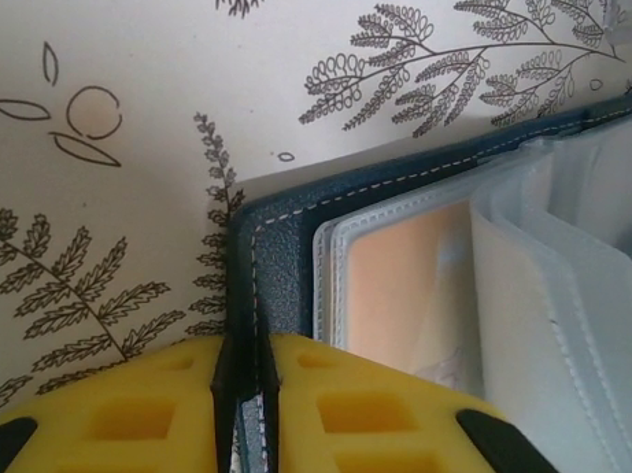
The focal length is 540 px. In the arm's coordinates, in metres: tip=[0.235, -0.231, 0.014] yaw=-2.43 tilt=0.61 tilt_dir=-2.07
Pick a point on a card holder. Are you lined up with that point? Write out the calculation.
Card holder: at (276, 257)
Going straight down, the gripper lands at: (246, 356)
Gap right in the image ≈ 0.005 m
Gap up in the image ≈ 0.018 m
Image right, in the arm's axes = (cos(yaw), sin(yaw)) = (cos(-2.43), sin(-2.43)) = (-0.757, -0.653)
Image up, in the arm's axes = (-sin(yaw), cos(yaw)) = (0.653, -0.757)
Move = gap right × image right + gap up × image up = 0.005 × (-0.757, -0.653) + 0.018 × (0.653, -0.757) = (0.008, -0.017) m
Target = tip + move = (0.235, -0.231) + (0.008, -0.017) = (0.243, -0.248) m
Length of the move = √(0.008² + (-0.017)²) = 0.019 m
Lined up (within 0.02 m)? 0.019 < 0.02, so yes
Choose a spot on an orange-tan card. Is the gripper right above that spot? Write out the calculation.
Orange-tan card: at (403, 270)
Going straight down, the gripper lands at: (246, 356)
Gap right in the image ≈ 0.033 m
Gap up in the image ≈ 0.010 m
Image right, in the arm's axes = (cos(yaw), sin(yaw)) = (cos(-2.43), sin(-2.43)) = (-0.757, -0.653)
Image up, in the arm's axes = (-sin(yaw), cos(yaw)) = (0.653, -0.757)
Move = gap right × image right + gap up × image up = 0.033 × (-0.757, -0.653) + 0.010 × (0.653, -0.757) = (-0.018, -0.029) m
Target = tip + move = (0.235, -0.231) + (-0.018, -0.029) = (0.217, -0.260) m
Length of the move = √((-0.018)² + (-0.029)²) = 0.034 m
Lined up (within 0.02 m)? 0.034 ≥ 0.02, so no
